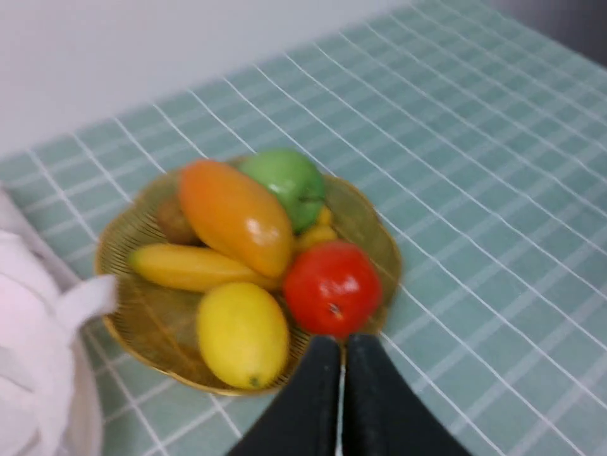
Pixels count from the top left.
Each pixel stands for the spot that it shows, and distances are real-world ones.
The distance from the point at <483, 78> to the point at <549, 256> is 31.0 cm.
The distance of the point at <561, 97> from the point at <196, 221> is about 52.9 cm.
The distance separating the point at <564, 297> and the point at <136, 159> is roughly 43.2 cm.
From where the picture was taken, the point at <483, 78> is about 75.0 cm away.
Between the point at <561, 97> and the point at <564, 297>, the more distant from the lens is the point at <561, 97>.
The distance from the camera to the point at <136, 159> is 58.8 cm.
